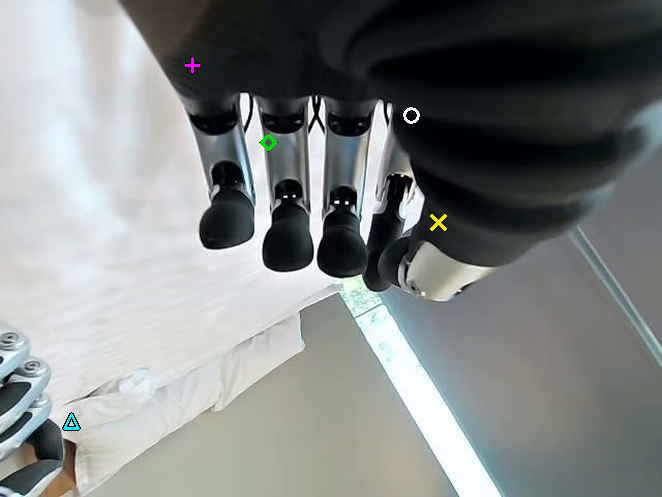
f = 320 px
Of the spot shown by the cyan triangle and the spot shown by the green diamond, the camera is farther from the spot shown by the cyan triangle.
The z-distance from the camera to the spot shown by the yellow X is 7.6 cm.
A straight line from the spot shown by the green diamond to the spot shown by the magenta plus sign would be 5.4 cm long.
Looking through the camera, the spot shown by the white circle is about 6.3 cm away.
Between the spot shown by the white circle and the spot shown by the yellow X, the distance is 2.5 cm.
